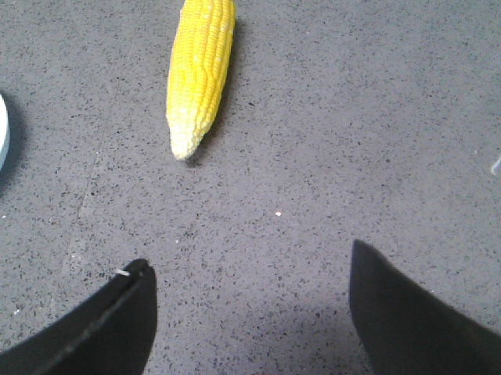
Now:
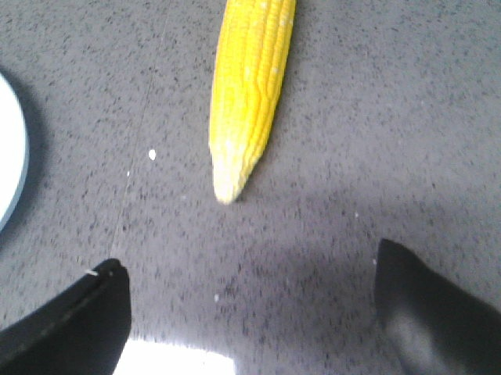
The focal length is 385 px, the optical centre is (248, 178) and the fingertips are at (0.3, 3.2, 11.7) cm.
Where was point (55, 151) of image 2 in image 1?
[32, 140]
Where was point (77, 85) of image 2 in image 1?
[55, 93]
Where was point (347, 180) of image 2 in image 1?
[287, 145]
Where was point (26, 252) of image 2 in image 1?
[1, 219]
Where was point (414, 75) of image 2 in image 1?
[334, 70]
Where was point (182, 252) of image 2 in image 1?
[145, 208]
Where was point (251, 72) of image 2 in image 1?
[199, 59]
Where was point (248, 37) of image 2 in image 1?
[195, 37]
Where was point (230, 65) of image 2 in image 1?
[181, 55]
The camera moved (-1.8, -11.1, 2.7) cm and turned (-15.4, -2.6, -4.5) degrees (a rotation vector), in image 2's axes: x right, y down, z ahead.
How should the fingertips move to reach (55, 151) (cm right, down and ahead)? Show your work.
Same point in image 1: (32, 140)
Lens distortion: small
Without the rotation = (32, 140) rotated by (15.4, 2.6, 4.5) degrees = (48, 15)
Shift in y = 15 − 151 = -136 px
Pixels from centre = 15 − 178 = -163 px
Depth = (focal length × move down − pixels from centre × move ahead) ÷ shift = (385 × (-11.1) − (-163) × 2.7) ÷ (-136) = (-4273.5 − (-440.1)) ÷ (-136) = -3833.4 ÷ (-136) = 28.2 cm
Right of the camera = (x − centre x) × depth ÷ focal length = (55 − 248) × 28.2 ÷ 385 = -14.1 cm
Down from the camera = (y − centre y) × depth ÷ focal length = (151 − 178) × 28.2 ÷ 385 = -2.0 cm
From the fingertips = (right, down, depth) − fingertips = (-14.1, -2.0, 28.2) − (0.3, 3.2, 11.7) = (-14.4, -5.2, 16.5) cm
Is that point where the fingertips would close? no
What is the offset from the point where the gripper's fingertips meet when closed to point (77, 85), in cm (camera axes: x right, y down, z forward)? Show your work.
Same point in image 1: (55, 93)
Lens distortion: small
Without the rotation = (55, 93) rotated by (15.4, 2.6, 4.5) degrees = (69, -38)
Shift in y = -38 − 85 = -123 px
Pixels from centre = -38 − 178 = -216 px
Depth = (focal length × move down − pixels from centre × move ahead) ÷ shift = (385 × (-11.1) − (-216) × 2.7) ÷ (-123) = (-4273.5 − (-583.2)) ÷ (-123) = -3690.3 ÷ (-123) = 30.0 cm
Right of the camera = (x − centre x) × depth ÷ focal length = (77 − 248) × 30.0 ÷ 385 = -13.3 cm
Down from the camera = (y − centre y) × depth ÷ focal length = (85 − 178) × 30.0 ÷ 385 = -7.2 cm
From the fingertips = (right, down, depth) − fingertips = (-13.3, -7.2, 30.0) − (0.3, 3.2, 11.7) = (-13.6, -10.4, 18.3) cm
Is that point where the fingertips would close? no
